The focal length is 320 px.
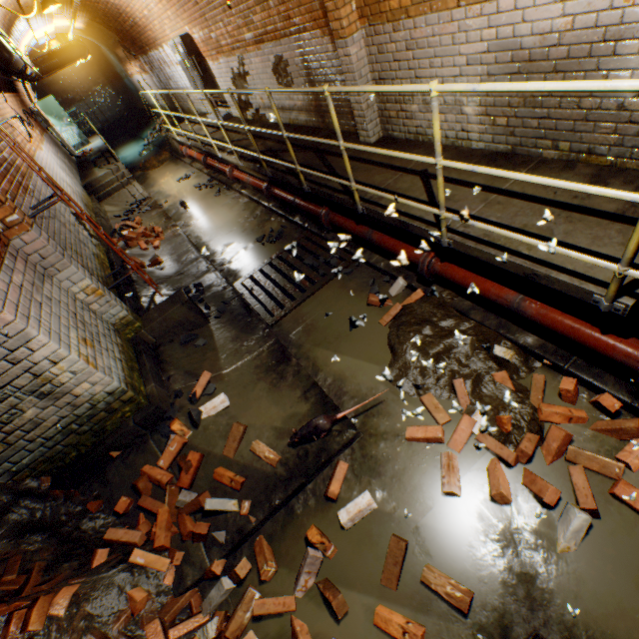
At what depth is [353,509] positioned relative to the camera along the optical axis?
2.63 meters

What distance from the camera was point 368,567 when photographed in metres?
2.42

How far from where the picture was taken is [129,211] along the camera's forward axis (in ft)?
29.9

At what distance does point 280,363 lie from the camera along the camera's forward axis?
12.5 ft

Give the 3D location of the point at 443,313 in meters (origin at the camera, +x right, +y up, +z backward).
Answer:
(1.37, 0.07, -3.53)

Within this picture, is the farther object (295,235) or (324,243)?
(295,235)

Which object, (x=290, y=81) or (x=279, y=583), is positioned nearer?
(x=279, y=583)

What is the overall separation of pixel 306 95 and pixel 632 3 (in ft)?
15.2

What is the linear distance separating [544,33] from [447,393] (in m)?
3.11

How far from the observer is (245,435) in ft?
10.7

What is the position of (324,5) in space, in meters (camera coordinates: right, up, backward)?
(0.07, 3.74, -3.80)

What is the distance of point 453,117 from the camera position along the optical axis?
3.70 meters

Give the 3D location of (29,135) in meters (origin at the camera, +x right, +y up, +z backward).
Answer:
(-6.52, 4.14, -7.18)

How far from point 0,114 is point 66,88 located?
18261mm

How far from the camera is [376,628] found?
2193mm

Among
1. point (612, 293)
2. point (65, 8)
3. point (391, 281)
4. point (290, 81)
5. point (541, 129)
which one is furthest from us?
point (65, 8)

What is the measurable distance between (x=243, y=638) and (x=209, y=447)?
4.88ft

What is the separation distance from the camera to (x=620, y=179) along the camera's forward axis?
270cm

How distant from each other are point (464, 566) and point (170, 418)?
2.90 metres

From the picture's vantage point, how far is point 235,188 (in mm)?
7918

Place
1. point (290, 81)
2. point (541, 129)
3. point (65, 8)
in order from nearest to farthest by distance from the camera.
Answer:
point (541, 129) → point (290, 81) → point (65, 8)

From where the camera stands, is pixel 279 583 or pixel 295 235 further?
pixel 295 235

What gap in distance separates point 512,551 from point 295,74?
22.6 ft
